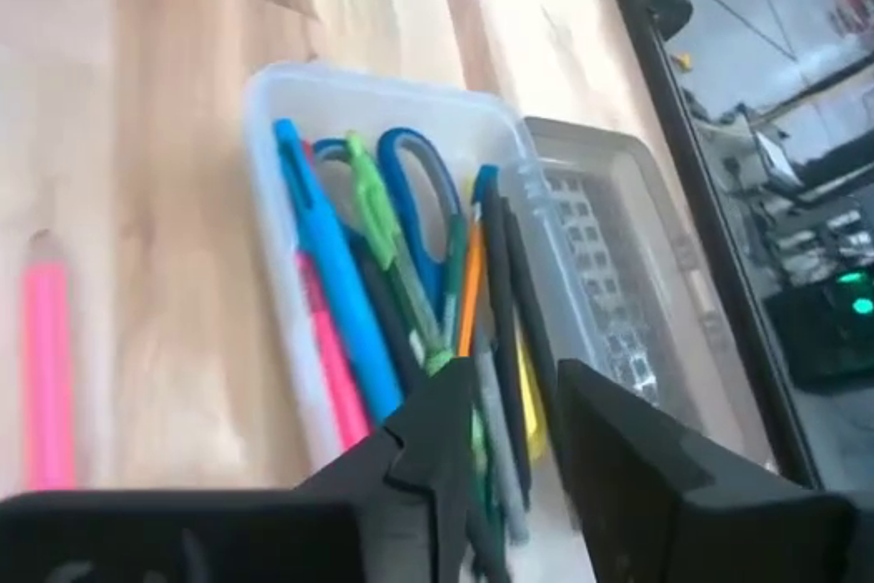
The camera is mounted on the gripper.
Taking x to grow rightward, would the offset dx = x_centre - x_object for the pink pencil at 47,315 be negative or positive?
Positive.
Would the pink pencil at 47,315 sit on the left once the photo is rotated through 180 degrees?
No.
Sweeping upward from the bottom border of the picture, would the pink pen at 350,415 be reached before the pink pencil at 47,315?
Yes.
